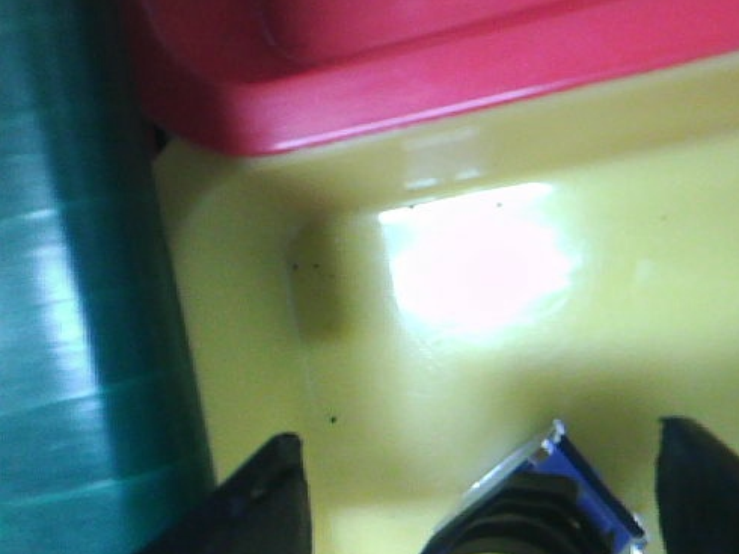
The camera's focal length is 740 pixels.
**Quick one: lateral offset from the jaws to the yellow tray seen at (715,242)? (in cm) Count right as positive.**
+5.0

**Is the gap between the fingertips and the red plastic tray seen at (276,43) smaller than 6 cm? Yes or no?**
no

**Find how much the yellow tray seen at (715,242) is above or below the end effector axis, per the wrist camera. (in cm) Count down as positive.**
-2.1

